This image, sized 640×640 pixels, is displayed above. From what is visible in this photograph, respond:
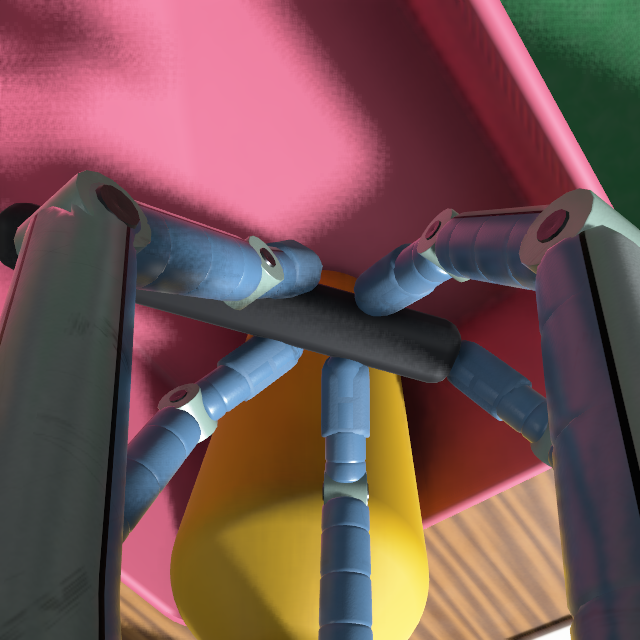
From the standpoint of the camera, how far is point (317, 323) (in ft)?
0.53

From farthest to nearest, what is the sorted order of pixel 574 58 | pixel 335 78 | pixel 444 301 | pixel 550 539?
pixel 574 58 → pixel 550 539 → pixel 444 301 → pixel 335 78

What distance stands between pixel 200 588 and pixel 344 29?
0.947 feet

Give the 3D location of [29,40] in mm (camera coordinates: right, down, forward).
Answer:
(-169, -163, 322)

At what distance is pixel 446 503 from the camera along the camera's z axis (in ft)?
0.88

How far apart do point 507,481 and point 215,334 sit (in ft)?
0.75

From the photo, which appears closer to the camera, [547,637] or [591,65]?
[547,637]

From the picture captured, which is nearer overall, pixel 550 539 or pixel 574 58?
pixel 550 539

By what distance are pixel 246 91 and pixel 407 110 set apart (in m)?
0.10

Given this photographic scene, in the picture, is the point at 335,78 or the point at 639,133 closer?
the point at 335,78

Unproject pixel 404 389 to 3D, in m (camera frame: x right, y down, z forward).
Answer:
(0.057, 0.047, 0.371)

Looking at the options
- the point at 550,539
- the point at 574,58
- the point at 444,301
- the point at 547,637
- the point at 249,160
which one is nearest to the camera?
the point at 249,160

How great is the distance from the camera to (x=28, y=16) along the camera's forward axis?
317 mm

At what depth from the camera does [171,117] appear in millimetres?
338

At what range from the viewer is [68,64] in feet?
1.07

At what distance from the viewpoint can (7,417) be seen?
0.167ft

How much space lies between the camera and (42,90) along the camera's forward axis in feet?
1.10

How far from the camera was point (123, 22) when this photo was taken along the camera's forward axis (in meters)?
0.32

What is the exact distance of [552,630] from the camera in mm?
533

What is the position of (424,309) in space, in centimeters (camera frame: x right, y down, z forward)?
(7.3, -0.7, 38.6)

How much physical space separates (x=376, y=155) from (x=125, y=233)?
0.28m

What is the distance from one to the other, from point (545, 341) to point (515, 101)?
6.32 inches

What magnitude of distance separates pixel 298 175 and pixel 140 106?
0.340 ft
